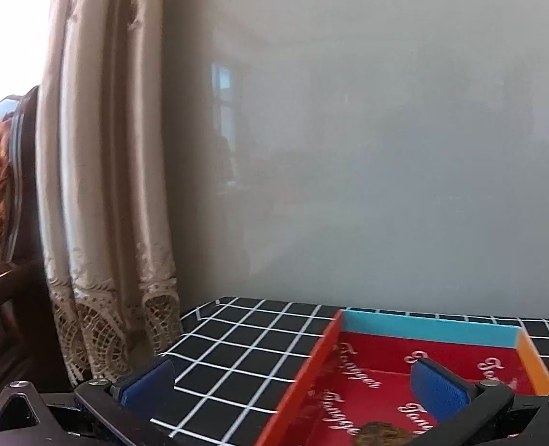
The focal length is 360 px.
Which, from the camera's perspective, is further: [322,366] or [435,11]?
[435,11]

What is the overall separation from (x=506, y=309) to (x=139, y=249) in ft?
1.819

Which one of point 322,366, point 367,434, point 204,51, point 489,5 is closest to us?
point 367,434

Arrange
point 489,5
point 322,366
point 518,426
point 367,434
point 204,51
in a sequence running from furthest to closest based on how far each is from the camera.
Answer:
point 204,51, point 489,5, point 322,366, point 367,434, point 518,426

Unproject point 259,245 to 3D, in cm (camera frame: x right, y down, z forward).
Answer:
(-2.3, 3.4, 55.6)

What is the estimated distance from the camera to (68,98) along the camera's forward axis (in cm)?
43.5

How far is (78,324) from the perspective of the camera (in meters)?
0.486

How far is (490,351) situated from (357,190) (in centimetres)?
28.9

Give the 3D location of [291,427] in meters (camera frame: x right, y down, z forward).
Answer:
(0.009, 0.121, 0.191)

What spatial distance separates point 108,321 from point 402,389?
1.354 feet

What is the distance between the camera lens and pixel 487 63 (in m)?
0.403

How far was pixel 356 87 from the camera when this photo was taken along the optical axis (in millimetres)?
475

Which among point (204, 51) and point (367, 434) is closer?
point (367, 434)

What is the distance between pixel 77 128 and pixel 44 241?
6.87 inches

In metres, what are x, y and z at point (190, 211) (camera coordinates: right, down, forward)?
(-0.138, -0.020, 0.590)

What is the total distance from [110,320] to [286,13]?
0.530 m

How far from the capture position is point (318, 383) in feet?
0.810

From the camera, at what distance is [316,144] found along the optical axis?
0.506 m

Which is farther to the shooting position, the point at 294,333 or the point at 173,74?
the point at 173,74

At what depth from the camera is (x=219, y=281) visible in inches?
23.19

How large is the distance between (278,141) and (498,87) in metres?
0.329

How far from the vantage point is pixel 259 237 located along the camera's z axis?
0.555 metres

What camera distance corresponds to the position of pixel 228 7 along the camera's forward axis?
20.43 inches
